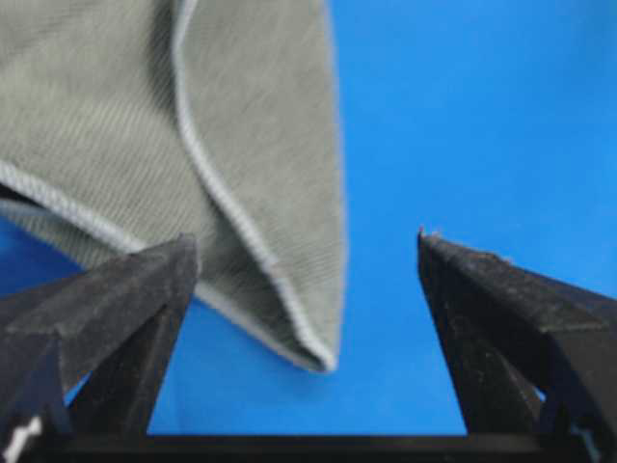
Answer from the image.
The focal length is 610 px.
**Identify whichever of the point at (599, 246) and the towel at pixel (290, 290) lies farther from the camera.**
The point at (599, 246) is more distant.

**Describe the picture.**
A grey cloth with pale edges lies on a bright blue surface, with two dark gripper fingers reaching in from the bottom corners.

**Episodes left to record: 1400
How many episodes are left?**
1400 episodes

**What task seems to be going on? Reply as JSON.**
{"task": "handling or folding a cloth"}

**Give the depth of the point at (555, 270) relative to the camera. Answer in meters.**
Approximately 0.266 m.

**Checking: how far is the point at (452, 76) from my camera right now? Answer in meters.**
Approximately 0.277 m.

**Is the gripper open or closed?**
Open

